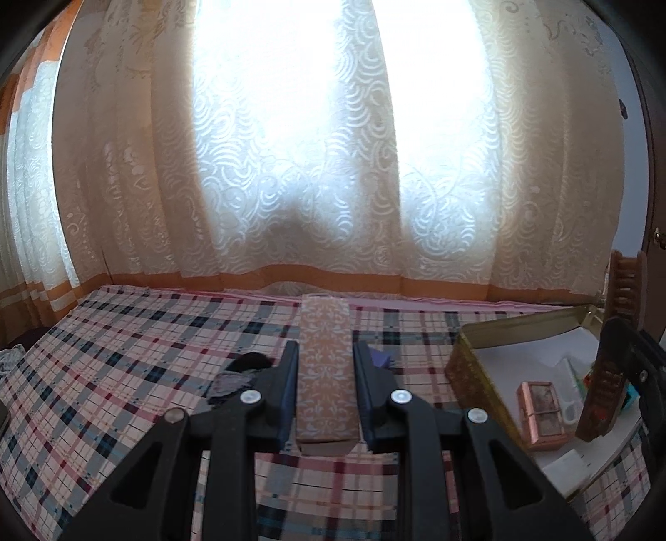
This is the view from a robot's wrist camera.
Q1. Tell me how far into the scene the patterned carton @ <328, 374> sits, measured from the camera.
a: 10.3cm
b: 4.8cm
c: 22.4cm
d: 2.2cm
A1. a

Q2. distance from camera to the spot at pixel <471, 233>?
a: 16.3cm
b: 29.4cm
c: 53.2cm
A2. b

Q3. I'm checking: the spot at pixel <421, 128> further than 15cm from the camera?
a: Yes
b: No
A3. a

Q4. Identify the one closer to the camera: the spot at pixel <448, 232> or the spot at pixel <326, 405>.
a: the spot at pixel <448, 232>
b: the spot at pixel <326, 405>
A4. b

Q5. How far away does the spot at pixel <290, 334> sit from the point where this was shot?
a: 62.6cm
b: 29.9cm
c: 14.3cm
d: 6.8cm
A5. b

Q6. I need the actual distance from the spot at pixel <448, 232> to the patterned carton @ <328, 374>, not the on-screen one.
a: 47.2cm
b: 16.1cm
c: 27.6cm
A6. c

